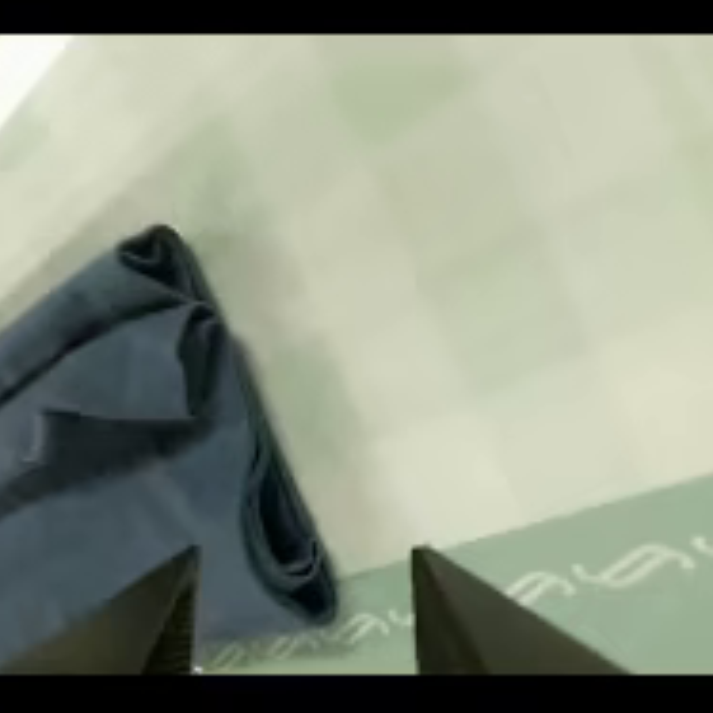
Depth reading at pixel (196,417)?
12.2 inches
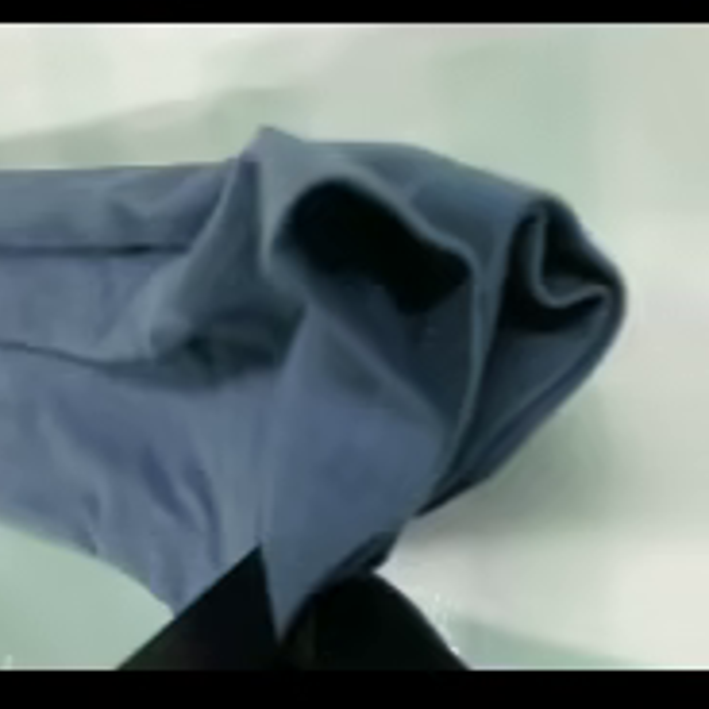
Depth reading at pixel (699,487)?
8.3 inches
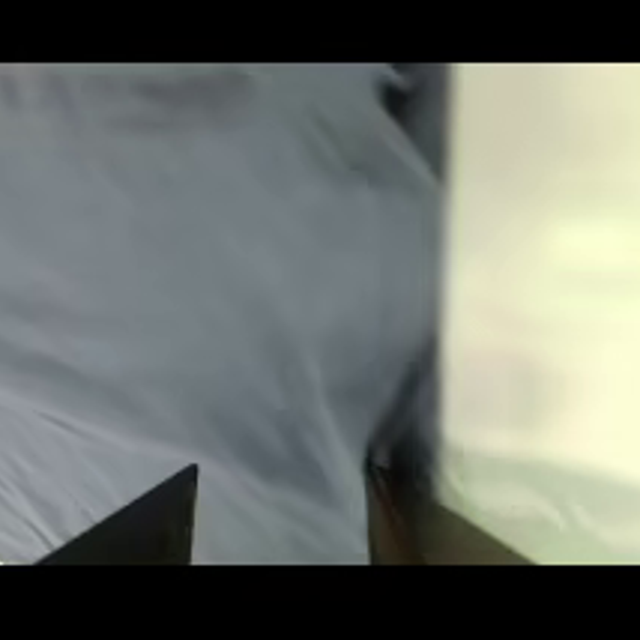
Depth reading at pixel (106,94)?
7.8 inches
